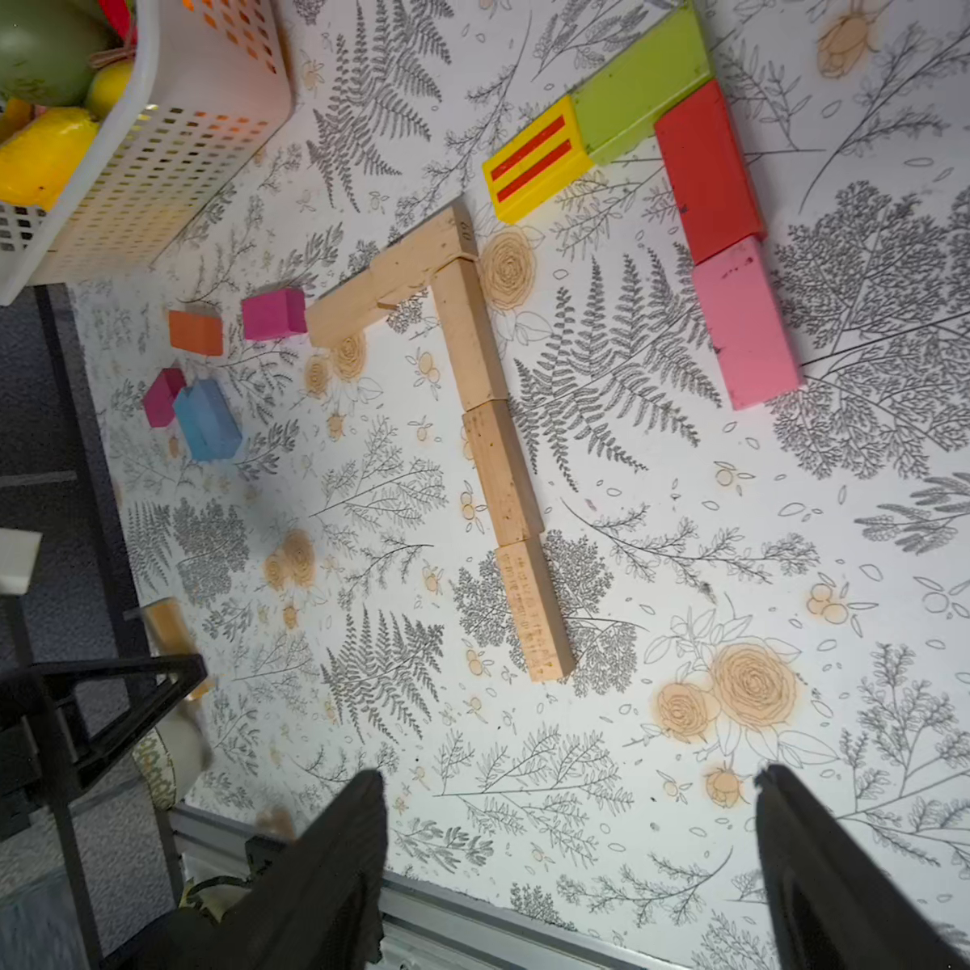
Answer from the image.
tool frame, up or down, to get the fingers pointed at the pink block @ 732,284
Up.
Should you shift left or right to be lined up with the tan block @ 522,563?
Left.
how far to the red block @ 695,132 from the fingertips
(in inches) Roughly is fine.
Roughly 9 inches.
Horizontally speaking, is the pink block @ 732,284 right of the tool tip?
Yes.
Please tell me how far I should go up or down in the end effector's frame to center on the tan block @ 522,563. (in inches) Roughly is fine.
3 inches down.
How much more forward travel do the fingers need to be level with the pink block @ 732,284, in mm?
Roughly 176 millimetres.
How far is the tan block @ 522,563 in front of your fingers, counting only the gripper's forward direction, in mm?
Roughly 192 millimetres.
